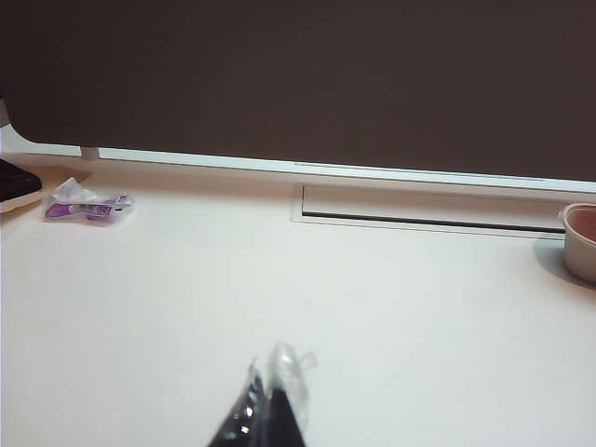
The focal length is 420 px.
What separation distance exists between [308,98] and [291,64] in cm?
4.9

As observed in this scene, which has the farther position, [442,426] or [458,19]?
[458,19]

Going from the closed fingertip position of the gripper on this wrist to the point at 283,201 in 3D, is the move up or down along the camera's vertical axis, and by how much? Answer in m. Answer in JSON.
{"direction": "up", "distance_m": 0.068}

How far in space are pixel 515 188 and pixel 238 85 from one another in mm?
433

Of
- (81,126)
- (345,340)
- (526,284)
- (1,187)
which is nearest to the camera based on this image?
(345,340)

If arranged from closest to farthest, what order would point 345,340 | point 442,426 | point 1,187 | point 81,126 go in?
point 442,426 < point 345,340 < point 1,187 < point 81,126

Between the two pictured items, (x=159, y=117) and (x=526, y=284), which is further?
(x=159, y=117)

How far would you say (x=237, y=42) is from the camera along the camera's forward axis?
1.747 ft

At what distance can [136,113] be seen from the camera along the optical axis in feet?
1.937

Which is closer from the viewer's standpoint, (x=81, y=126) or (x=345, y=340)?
(x=345, y=340)

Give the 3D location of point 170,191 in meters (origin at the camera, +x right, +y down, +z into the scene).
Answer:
(-0.178, -0.044, 0.557)

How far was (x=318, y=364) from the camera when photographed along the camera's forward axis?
31.0 cm

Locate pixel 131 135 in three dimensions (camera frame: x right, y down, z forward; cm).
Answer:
(-25.0, -12.8, 61.1)

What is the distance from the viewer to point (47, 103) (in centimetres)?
58.7

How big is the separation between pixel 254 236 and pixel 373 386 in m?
0.226

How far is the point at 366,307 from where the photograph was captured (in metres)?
0.371

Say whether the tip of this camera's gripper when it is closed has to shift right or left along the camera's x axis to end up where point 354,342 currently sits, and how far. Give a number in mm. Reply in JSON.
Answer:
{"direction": "right", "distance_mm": 47}

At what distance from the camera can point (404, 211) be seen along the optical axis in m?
0.546

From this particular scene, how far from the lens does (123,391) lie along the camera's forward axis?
281mm

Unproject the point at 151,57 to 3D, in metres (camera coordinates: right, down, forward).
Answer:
(-0.199, -0.215, 0.546)

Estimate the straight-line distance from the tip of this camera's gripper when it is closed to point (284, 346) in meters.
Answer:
0.236

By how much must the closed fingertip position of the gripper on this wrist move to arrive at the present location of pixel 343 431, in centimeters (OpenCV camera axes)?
(3.2, 9.1, 16.9)

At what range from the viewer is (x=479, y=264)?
446 mm

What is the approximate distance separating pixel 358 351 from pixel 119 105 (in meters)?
0.474

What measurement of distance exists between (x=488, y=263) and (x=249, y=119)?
35.9 cm

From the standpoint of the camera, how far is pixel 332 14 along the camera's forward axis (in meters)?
0.511

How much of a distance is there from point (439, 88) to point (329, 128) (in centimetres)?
15.3
